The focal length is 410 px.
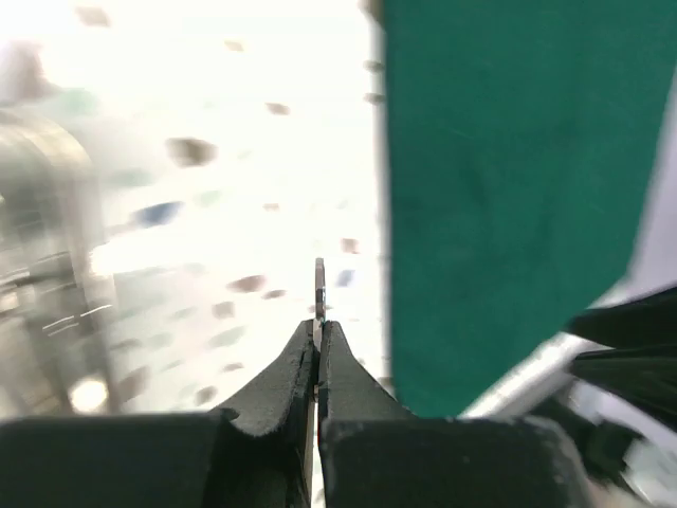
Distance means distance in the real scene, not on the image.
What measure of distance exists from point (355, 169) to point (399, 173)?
0.041 metres

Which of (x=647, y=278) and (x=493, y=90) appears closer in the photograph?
(x=493, y=90)

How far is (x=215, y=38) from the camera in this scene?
20.9 cm

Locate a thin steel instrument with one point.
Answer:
(318,287)

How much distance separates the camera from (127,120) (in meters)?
0.196

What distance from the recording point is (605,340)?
26.3cm

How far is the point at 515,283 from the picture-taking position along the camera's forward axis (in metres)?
0.475

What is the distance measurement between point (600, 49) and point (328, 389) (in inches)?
19.94

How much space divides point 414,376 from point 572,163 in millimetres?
304

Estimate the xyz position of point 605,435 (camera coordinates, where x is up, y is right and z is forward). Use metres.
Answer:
(-0.249, 0.364, 0.571)

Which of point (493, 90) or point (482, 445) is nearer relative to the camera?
point (482, 445)

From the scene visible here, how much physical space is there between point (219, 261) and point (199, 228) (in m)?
0.025

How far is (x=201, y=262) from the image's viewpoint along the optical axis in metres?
0.242

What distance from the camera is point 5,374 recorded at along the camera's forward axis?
0.198m

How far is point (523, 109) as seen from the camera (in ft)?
1.253

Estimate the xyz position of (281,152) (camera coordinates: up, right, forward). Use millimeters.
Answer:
(64, -39, 251)

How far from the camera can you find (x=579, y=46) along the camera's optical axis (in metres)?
0.406

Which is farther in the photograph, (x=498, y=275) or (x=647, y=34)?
(x=647, y=34)
